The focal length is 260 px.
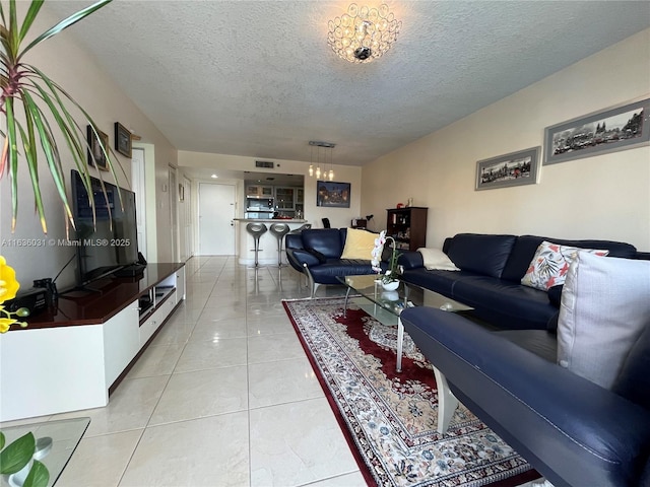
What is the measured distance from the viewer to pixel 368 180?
620cm

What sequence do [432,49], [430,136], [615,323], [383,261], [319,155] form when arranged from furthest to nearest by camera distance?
1. [319,155]
2. [430,136]
3. [383,261]
4. [432,49]
5. [615,323]

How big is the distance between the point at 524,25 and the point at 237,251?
5957 mm

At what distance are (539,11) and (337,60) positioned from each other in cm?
143

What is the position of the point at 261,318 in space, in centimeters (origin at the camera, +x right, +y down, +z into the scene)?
(-63, 74, 258)

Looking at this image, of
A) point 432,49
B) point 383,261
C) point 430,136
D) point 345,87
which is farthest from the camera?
point 430,136

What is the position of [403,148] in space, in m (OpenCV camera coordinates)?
(1.46, -1.76, 4.84)

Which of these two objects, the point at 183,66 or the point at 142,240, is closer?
the point at 183,66

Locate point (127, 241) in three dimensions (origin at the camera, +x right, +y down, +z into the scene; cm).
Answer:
(-171, -1, 225)

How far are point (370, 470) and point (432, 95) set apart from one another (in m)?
3.31

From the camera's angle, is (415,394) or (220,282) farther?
(220,282)

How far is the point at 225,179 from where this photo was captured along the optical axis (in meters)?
6.68

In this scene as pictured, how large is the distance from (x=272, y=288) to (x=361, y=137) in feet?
9.33

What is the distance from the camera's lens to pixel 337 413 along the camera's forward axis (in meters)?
1.32

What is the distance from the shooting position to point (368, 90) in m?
2.79

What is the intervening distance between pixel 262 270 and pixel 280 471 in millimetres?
4220

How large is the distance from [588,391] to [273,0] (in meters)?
2.36

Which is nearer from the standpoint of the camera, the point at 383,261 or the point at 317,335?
the point at 317,335

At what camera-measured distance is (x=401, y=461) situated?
106cm

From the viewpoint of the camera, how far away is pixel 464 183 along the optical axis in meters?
3.52

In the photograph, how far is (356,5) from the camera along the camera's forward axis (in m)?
1.69

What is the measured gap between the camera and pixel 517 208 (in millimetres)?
2854

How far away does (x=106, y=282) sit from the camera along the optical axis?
6.68 ft
